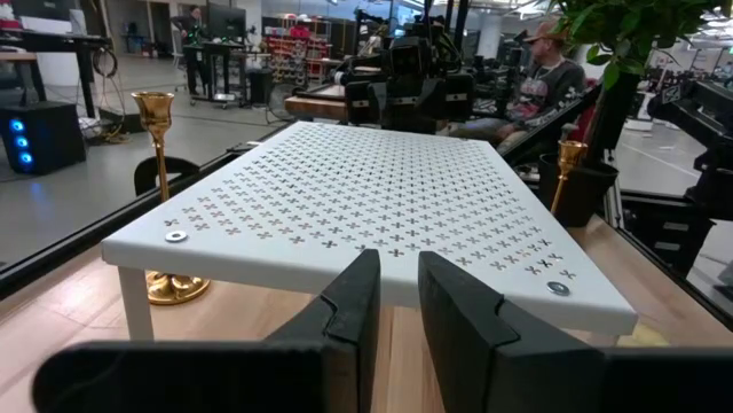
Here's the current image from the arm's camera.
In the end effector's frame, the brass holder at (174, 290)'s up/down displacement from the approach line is one hundred forty-eight millimetres down.
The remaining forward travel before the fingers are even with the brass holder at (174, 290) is two hundred twenty-three millimetres.
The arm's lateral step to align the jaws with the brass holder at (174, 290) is two hundred seven millimetres to the left.
